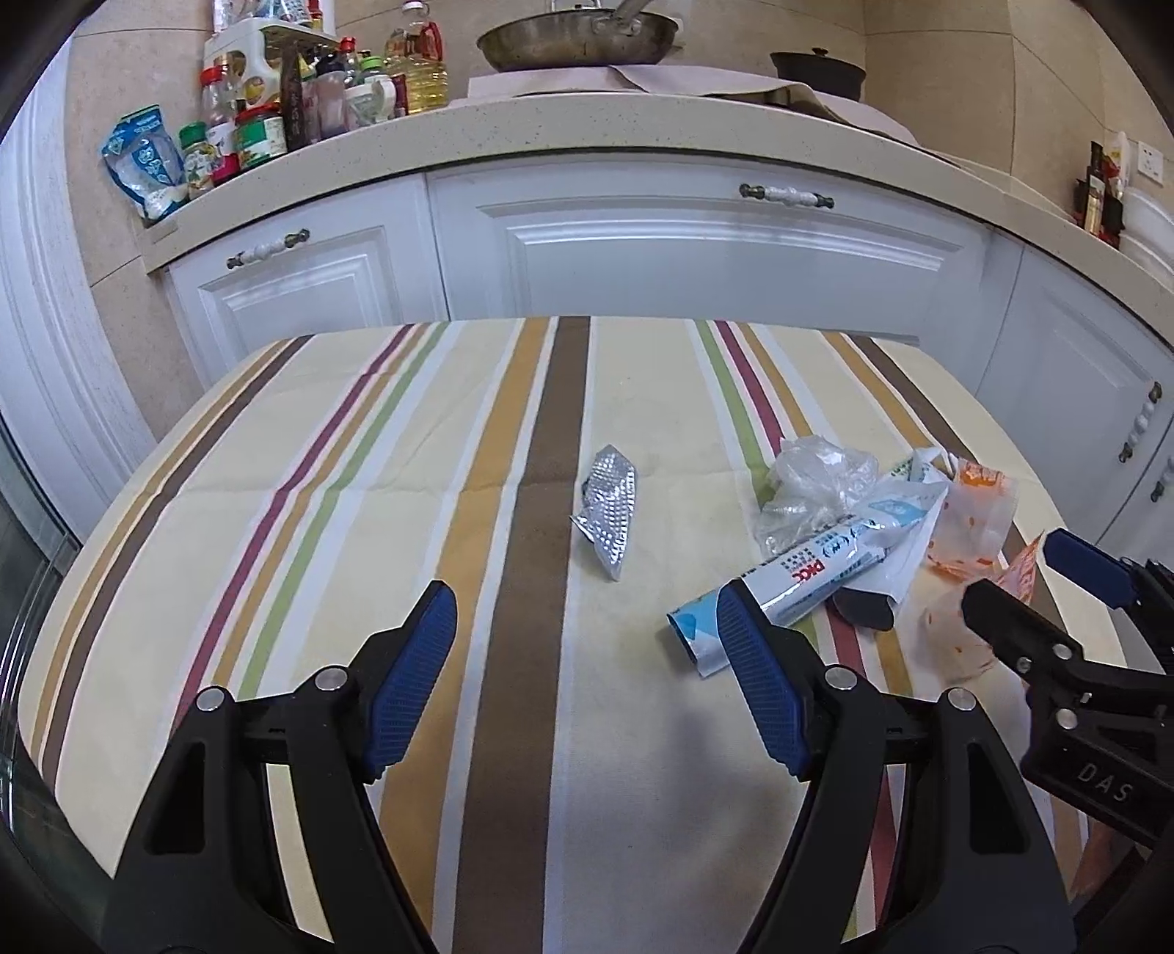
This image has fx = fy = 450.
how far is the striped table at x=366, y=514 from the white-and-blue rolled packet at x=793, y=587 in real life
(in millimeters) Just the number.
215
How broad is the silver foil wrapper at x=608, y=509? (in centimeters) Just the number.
2.5
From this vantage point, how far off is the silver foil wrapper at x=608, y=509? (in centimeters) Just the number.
21.0
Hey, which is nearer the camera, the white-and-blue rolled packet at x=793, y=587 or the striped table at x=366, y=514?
white-and-blue rolled packet
